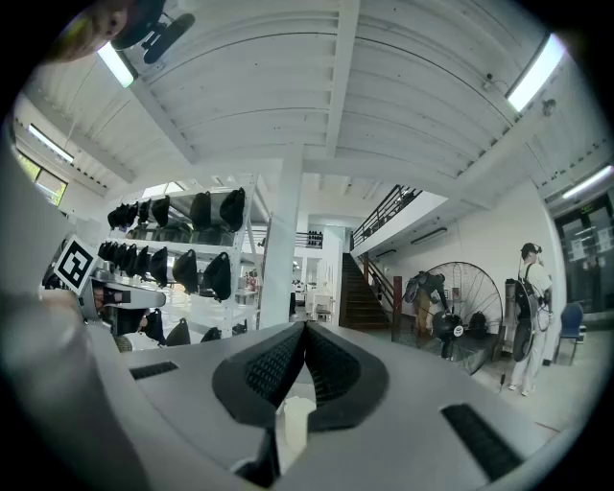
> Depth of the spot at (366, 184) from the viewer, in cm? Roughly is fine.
Around 666 centimeters.
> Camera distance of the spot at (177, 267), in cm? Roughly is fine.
I'd estimate 71 centimeters.
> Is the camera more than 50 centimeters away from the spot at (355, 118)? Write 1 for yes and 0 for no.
1
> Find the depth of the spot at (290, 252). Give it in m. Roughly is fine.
Somewhere near 1.22 meters.
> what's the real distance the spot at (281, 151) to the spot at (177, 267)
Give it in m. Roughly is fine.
Best guess: 1.59 meters.
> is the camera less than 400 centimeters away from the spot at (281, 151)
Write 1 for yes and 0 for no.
1
